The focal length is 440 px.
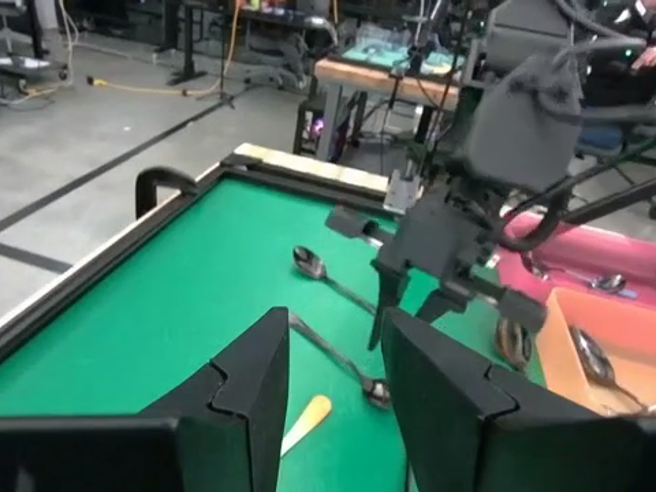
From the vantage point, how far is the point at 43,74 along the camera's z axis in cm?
346.4

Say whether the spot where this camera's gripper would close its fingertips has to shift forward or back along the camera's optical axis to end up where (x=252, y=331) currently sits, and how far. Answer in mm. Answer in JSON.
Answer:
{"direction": "back", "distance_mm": 20}

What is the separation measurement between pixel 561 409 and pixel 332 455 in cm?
32.8

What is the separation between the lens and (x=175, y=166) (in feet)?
8.740

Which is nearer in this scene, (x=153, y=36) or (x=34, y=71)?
(x=34, y=71)

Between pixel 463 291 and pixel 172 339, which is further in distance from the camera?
pixel 172 339

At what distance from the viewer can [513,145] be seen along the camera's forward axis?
26.6 cm

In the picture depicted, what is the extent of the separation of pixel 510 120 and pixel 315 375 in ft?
0.914

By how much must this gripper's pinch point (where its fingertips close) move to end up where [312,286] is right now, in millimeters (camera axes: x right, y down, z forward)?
(-22, 29, 433)

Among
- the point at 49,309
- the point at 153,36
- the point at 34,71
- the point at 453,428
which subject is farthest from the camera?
the point at 153,36

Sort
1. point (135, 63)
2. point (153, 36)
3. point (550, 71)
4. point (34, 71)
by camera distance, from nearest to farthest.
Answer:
point (550, 71)
point (34, 71)
point (135, 63)
point (153, 36)

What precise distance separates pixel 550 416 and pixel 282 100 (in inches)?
173.89

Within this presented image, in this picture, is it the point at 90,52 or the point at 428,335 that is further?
the point at 90,52

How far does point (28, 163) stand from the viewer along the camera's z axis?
238.3 cm

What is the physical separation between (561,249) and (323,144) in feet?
5.046

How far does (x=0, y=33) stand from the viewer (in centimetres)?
352.4

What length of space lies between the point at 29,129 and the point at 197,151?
3.622 ft

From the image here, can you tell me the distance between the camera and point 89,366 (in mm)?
377

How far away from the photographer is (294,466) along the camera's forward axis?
1.112 ft

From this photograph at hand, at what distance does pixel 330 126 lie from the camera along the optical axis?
2.055 meters

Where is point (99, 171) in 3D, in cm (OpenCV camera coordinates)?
(-131.0, -42.6, 243.7)

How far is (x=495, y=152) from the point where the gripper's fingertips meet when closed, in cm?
19.9

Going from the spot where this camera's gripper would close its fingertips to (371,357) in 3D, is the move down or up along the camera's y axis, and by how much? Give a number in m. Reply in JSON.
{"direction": "down", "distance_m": 0.094}

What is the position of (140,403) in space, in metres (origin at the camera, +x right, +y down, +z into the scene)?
(-0.157, 0.132, 0.356)

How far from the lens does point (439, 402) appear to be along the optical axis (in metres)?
0.075

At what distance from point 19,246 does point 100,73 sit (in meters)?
2.931

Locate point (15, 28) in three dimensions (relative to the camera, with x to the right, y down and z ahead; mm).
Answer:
(-2873, -2008, 3850)
